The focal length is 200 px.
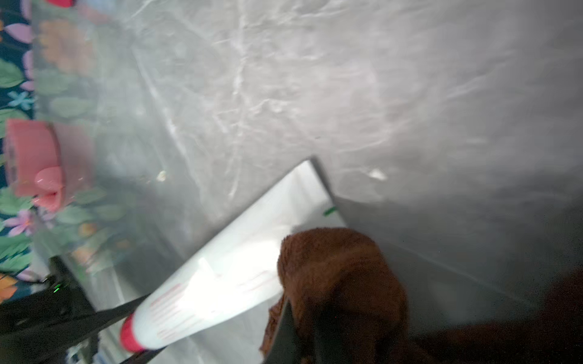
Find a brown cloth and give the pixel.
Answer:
(341, 278)

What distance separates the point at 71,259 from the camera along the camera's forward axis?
330 mm

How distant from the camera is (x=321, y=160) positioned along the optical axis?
100 millimetres

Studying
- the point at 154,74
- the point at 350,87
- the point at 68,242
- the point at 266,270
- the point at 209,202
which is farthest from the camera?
the point at 68,242

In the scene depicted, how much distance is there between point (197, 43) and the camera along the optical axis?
0.142 metres

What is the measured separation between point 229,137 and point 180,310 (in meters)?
0.104

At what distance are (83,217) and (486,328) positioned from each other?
0.429 m

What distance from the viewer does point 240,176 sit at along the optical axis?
128 millimetres

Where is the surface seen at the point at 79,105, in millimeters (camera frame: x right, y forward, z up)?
(-287, 268, 89)

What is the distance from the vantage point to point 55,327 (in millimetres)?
127

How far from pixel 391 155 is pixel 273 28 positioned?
88 mm

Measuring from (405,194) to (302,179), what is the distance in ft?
0.152

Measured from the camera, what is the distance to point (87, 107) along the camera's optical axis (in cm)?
25.5

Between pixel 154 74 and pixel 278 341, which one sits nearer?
pixel 278 341

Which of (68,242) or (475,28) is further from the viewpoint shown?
(68,242)

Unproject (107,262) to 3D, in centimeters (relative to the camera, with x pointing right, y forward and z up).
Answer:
(-23.3, 25.0, -9.7)

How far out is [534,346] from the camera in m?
0.067

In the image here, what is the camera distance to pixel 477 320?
74mm
